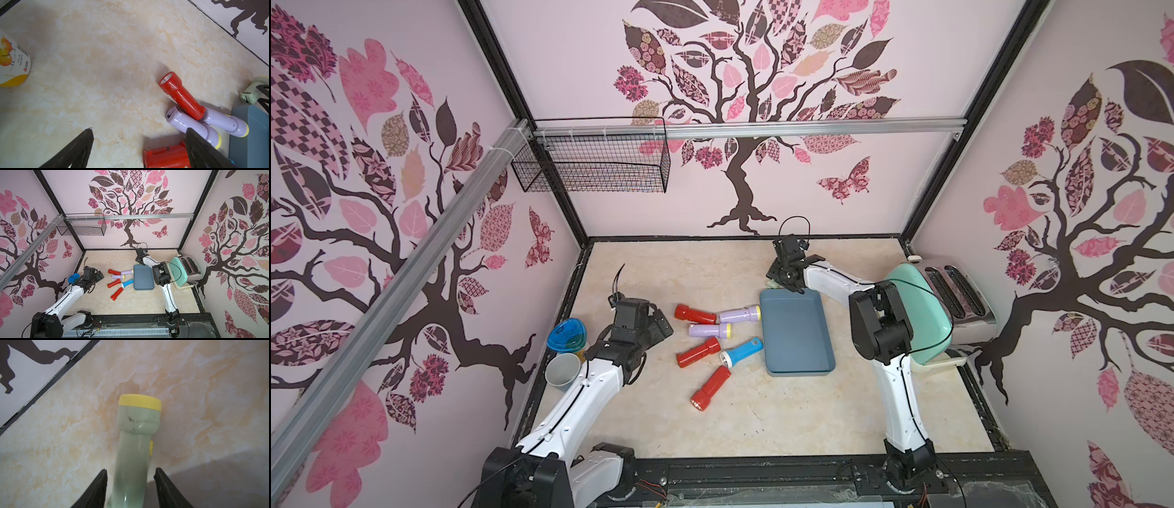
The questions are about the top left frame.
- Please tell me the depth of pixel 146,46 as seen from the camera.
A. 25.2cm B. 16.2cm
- A.
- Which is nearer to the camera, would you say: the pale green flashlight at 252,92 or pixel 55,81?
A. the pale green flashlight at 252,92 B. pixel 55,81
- B.
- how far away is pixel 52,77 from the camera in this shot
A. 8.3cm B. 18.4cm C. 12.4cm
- B.
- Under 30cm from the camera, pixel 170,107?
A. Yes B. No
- A.
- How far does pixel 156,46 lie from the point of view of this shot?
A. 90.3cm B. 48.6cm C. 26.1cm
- C.
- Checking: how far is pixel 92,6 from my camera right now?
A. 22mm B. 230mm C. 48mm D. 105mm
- B.
